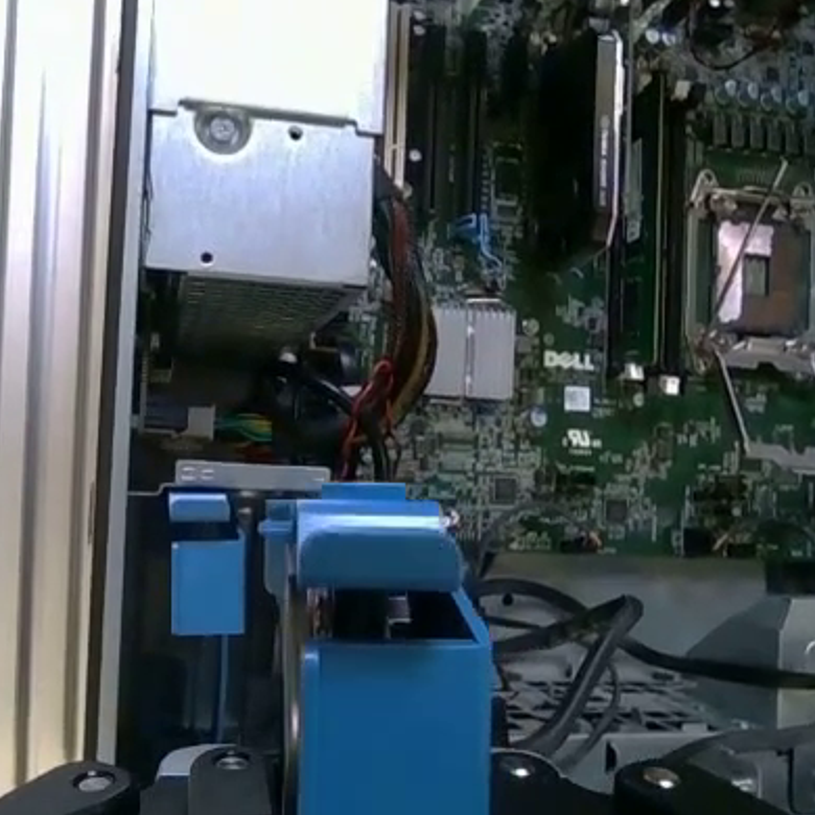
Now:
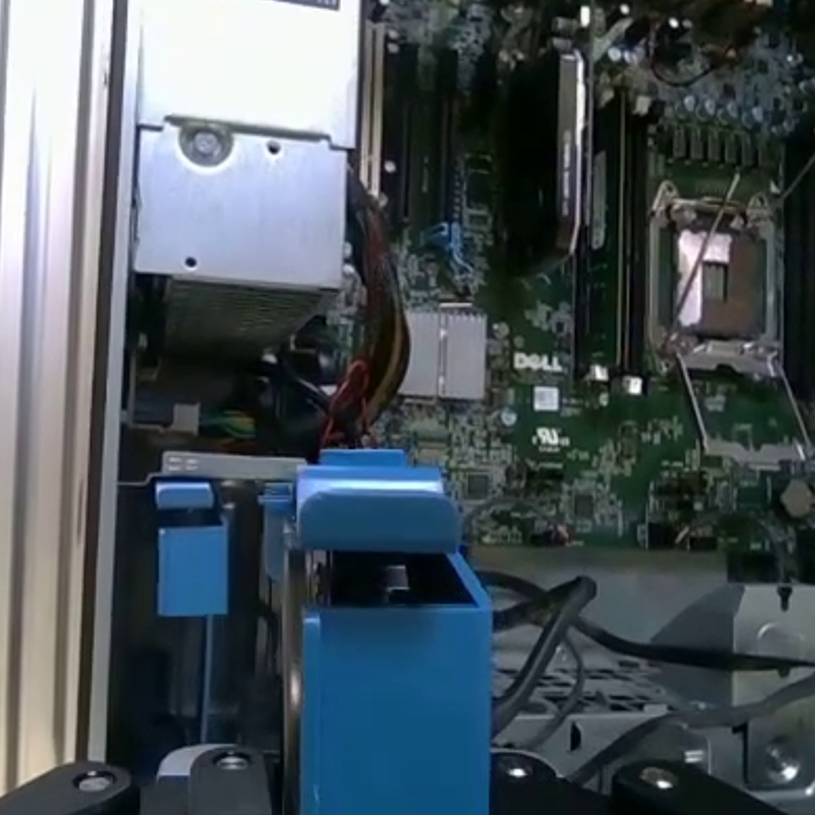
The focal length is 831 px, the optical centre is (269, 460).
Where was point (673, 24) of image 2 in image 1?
[714, 3]
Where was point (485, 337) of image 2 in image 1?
[514, 334]
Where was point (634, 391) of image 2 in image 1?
[671, 391]
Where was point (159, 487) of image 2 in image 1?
[173, 498]
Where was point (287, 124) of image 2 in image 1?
[310, 108]
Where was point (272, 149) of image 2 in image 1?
[294, 135]
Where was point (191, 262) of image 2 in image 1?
[206, 257]
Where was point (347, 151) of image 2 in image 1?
[375, 137]
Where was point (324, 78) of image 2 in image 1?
[350, 58]
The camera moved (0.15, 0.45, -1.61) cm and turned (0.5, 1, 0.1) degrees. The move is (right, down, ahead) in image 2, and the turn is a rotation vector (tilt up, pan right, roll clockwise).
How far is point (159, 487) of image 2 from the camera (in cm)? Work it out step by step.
In image 1: (173, 498)
Lens distortion: small
Without the rotation = (173, 498) rotated by (-0.5, -1, -0.1) degrees = (158, 506)
Disparity in y = 506 - 487 = 19 px
Pixels from centre = 506 - 460 = 46 px
Depth = (focal length * move down - pixels from centre * move ahead) / disparity = (831 * 0.45 - 46 * (-1.61)) / 19 = (373.95 - (-74.06)) / 19 = 448.01 / 19 = 23.6 cm
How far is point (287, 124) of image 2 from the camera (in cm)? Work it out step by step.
In image 1: (310, 108)
Lens distortion: small
Without the rotation = (310, 108) rotated by (-0.5, -1, -0.1) degrees = (295, 117)
Disparity in x = 295 - 287 = 8 px, too small to triangulate
Depth: about 24.5 cm
